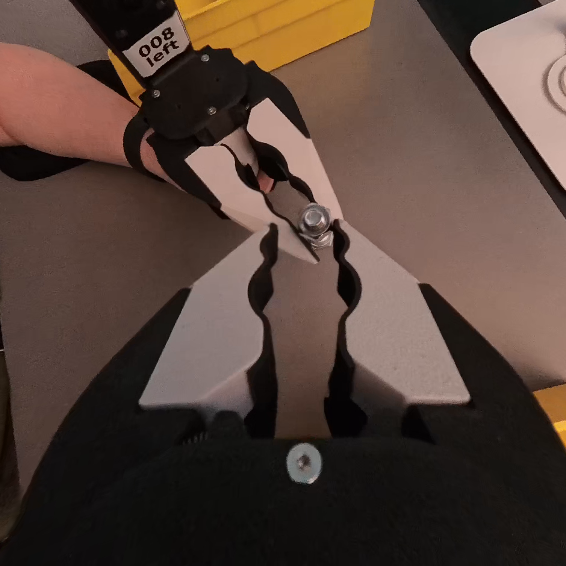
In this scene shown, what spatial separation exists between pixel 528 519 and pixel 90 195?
435 mm

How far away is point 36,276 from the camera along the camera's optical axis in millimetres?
363

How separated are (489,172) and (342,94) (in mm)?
182

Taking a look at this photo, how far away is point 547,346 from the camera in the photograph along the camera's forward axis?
256mm

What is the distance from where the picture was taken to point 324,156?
1.046 ft

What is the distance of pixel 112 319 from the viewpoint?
339mm

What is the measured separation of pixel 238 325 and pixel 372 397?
38 mm

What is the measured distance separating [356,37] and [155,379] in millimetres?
427

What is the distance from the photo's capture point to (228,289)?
0.096 metres

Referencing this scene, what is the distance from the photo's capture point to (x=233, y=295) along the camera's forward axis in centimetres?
9.4

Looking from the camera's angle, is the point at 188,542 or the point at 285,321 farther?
the point at 285,321

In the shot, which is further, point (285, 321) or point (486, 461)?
point (285, 321)

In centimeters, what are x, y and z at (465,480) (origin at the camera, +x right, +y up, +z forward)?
(2.9, -3.1, 4.9)

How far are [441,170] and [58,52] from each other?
0.521 metres

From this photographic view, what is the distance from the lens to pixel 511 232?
0.893 feet

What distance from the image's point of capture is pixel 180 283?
33.0cm

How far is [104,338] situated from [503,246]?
1.345ft

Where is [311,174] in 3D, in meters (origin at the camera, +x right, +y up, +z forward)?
(0.018, 0.065, 0.173)

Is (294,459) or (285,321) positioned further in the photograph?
(285,321)

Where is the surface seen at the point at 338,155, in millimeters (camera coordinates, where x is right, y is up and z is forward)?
(63, 142, 316)

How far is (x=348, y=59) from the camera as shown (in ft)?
1.077
